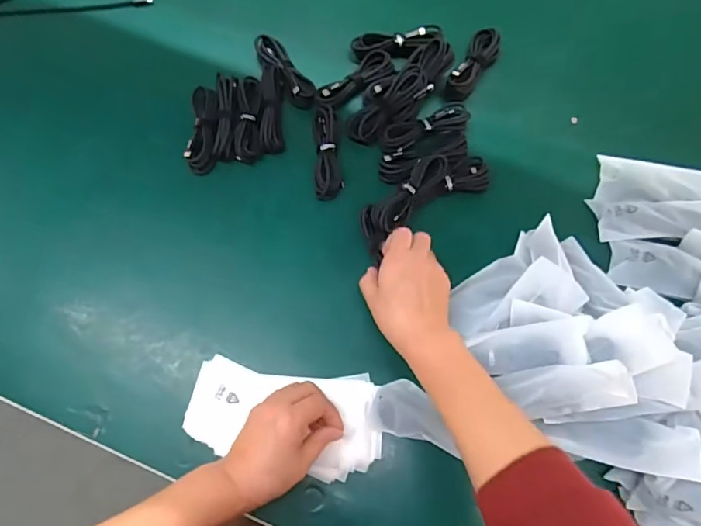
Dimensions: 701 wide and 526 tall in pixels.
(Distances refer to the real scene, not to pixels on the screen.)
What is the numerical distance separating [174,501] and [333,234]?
325 millimetres

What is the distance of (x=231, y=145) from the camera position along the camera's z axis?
1.843 feet

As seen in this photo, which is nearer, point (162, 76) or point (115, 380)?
point (115, 380)

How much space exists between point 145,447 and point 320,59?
1.908ft

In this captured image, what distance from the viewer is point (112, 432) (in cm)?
48.0

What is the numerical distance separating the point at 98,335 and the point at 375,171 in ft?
1.221

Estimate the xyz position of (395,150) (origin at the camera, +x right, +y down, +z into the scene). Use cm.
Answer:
(5.3, -13.3, 57.4)

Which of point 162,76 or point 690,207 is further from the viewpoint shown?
point 162,76

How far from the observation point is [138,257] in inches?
21.89

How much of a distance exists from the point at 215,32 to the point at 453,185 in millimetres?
412

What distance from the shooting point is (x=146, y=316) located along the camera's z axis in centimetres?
52.8

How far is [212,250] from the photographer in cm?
55.8

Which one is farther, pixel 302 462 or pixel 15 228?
pixel 15 228

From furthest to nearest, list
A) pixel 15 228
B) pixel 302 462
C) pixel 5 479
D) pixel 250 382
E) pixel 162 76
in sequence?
pixel 5 479 → pixel 162 76 → pixel 15 228 → pixel 250 382 → pixel 302 462

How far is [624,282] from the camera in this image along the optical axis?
55.0 centimetres

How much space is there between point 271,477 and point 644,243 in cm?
45.7

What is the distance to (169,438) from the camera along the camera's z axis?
48.1 cm

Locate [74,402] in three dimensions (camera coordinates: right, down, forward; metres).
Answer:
(-0.292, 0.148, 0.485)

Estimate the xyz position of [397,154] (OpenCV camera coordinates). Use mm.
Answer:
(54, -128, 572)

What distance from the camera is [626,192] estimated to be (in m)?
0.568

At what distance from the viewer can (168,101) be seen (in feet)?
2.096

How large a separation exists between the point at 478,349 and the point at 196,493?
0.918 feet

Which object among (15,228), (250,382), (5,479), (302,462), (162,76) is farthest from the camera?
(5,479)
